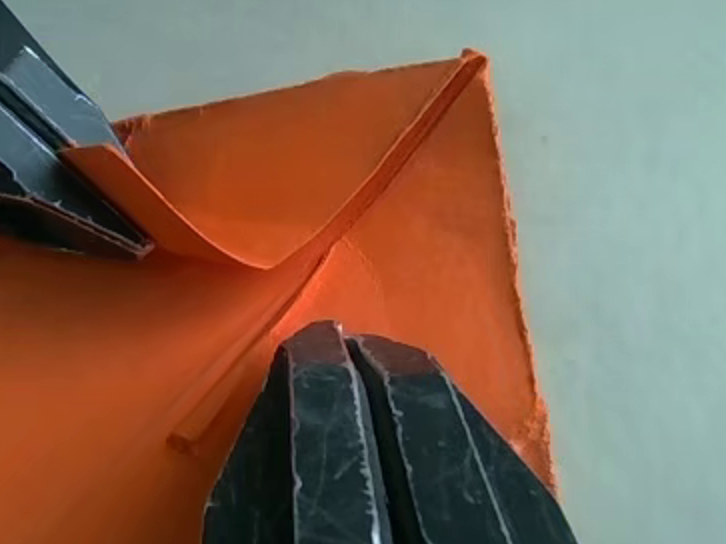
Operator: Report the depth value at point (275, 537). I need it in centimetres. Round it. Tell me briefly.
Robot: Point (275, 537) sits 6 centimetres from the camera.
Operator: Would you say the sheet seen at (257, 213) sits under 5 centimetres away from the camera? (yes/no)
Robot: No.
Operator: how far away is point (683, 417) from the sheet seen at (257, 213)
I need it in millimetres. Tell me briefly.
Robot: A straight line from the sheet seen at (257, 213) to point (683, 417) would be 65 millimetres long.
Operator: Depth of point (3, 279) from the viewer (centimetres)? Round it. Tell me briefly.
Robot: From the lens, point (3, 279) is about 12 centimetres away.
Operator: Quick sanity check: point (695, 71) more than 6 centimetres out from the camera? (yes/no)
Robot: Yes.
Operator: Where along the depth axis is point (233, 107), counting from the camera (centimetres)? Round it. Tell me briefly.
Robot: Seen from the camera, point (233, 107) lies at a depth of 13 centimetres.
